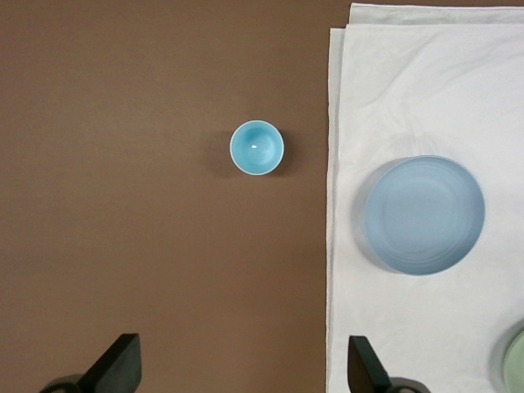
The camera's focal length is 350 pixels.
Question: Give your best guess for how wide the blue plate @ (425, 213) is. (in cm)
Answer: 20.4

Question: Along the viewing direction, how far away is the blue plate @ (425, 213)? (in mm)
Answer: 588

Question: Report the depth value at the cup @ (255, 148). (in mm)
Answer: 577

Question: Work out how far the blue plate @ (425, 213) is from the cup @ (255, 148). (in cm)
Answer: 30.2

